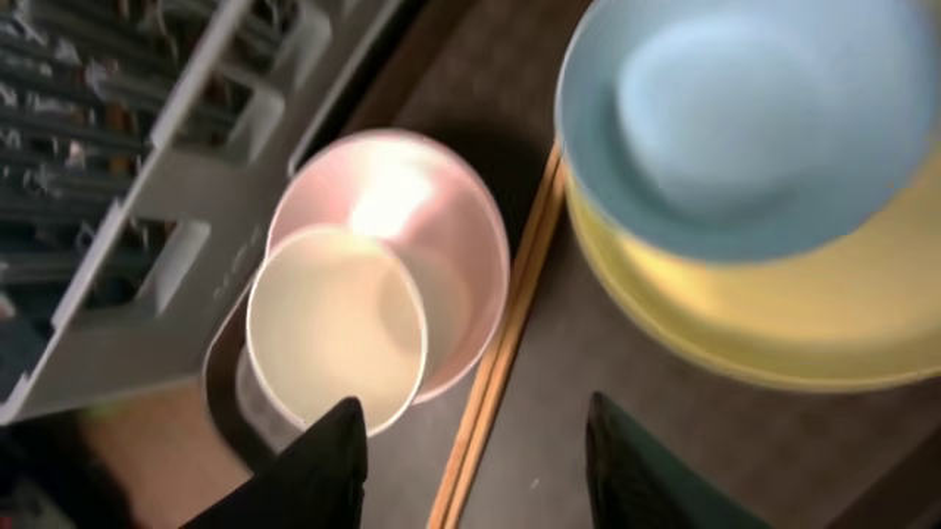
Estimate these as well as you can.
forward reach from the fingertips to the yellow plate at (765, 331) = 10 cm
the yellow plate at (765, 331) lateral position vs fingertips = 13 cm right
